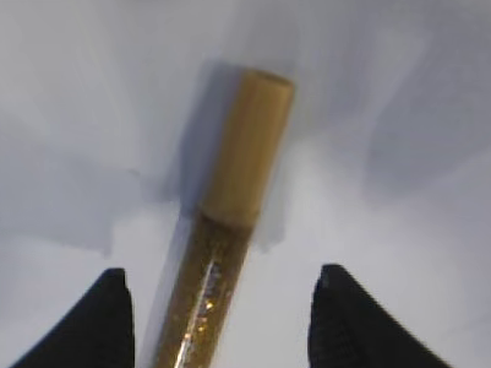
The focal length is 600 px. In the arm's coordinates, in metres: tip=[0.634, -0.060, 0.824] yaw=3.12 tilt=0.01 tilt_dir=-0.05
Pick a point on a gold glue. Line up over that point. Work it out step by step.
Gold glue: pixel (211, 304)
Going straight down, the gripper lands at: (217, 240)
Gap right in the picture ≈ -0.001 m
Gap up in the picture ≈ -0.017 m
Picture right, in the arm's axes = (cos(yaw), sin(yaw)) = (cos(3.12), sin(3.12)) = (-1.000, 0.022)
Picture up, in the arm's axes = (-sin(yaw), cos(yaw)) = (-0.022, -1.000)
Move = gap right × picture right + gap up × picture up = -0.001 × (-1.000, 0.022) + (-0.017) × (-0.022, -1.000) = (0.001, 0.017) m
Target = tip + move = (0.634, -0.060) + (0.001, 0.017) = (0.635, -0.043) m
Length of the move = √(0.001² + 0.017²) = 0.017 m
Lined up before moving (within 0.02 m)? 0.017 < 0.02, so yes
